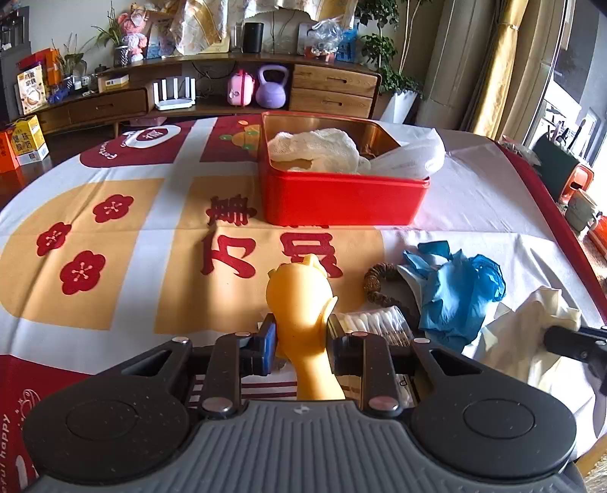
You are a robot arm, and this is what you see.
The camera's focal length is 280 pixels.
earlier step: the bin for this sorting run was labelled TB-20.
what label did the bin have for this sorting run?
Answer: it was TB-20
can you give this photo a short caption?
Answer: a black gripper holds a yellow object above a table with a festive tablecloth.
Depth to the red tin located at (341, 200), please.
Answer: 275 millimeters.
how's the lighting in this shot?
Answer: it's bright, with daylight coming in from the right side.
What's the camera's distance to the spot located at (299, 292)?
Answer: 139 millimeters.
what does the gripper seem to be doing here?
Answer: it seems to be gripping a yellow rubbery object over a table with a few items on it.
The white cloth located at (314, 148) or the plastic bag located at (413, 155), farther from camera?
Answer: The white cloth.
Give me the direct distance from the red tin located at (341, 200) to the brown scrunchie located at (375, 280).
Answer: 88 millimeters.
